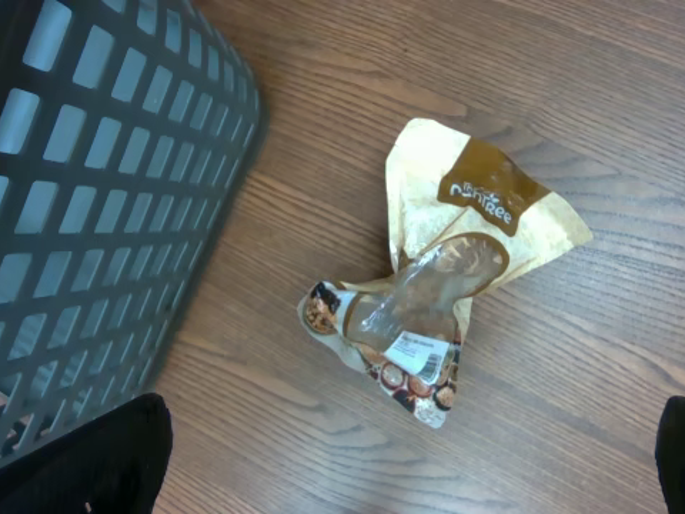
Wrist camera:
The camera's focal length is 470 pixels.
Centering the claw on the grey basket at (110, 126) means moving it six inches left and one inch up.
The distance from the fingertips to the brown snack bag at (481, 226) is ten inches.
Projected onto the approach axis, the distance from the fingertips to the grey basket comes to seven inches.
